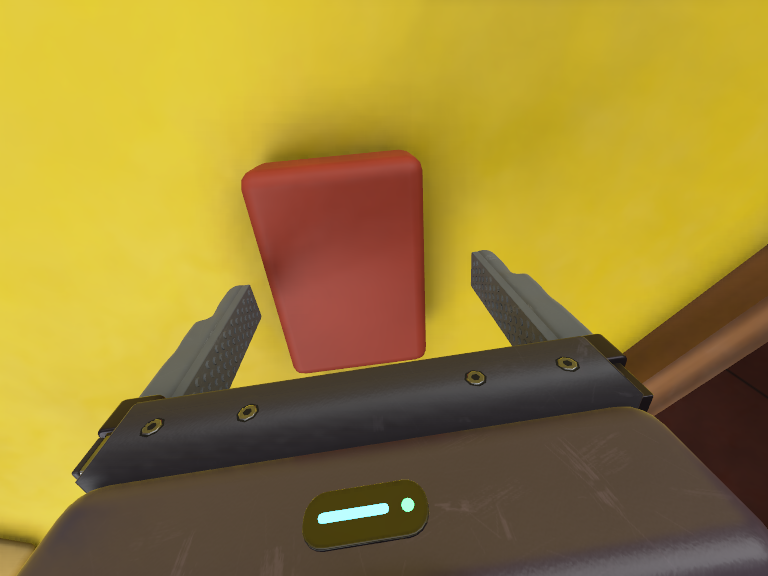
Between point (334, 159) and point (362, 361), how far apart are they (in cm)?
12.2

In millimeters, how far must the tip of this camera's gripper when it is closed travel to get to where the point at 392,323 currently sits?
42

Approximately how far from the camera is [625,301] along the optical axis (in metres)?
0.256

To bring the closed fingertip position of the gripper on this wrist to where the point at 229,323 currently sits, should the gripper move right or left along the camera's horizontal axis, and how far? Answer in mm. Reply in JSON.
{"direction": "left", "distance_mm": 53}

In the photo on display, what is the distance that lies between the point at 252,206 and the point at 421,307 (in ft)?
0.353

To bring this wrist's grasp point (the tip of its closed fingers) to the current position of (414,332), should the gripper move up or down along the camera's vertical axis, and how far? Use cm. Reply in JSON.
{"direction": "down", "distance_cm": 3.0}

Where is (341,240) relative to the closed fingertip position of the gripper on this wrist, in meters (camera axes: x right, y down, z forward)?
(-0.012, -0.023, 0.002)

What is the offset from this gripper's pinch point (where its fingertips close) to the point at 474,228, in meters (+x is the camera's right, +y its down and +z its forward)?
(0.071, -0.038, 0.049)

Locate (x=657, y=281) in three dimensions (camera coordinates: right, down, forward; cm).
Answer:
(21.4, -0.5, 24.9)

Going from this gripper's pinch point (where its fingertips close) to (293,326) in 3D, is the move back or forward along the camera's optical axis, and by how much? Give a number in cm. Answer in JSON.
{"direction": "forward", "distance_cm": 2.5}

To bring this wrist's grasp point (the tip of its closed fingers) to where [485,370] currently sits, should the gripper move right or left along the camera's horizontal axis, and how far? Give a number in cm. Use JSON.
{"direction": "right", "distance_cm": 3.3}

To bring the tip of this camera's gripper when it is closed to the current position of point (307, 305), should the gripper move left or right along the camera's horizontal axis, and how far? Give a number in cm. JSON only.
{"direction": "left", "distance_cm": 3.4}

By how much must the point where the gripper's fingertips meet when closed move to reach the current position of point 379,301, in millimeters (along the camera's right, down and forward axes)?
(8, 10, 22)

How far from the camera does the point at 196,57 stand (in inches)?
6.10

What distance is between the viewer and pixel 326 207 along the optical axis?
6.16 inches

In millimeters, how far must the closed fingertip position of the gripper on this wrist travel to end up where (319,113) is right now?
96

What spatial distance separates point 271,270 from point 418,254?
80 millimetres

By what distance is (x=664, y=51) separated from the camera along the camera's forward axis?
0.568ft

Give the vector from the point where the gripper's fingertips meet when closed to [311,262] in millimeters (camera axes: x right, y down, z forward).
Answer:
(-29, -12, 6)

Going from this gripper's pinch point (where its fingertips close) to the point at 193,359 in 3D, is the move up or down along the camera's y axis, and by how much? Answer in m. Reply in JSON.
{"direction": "down", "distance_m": 0.026}
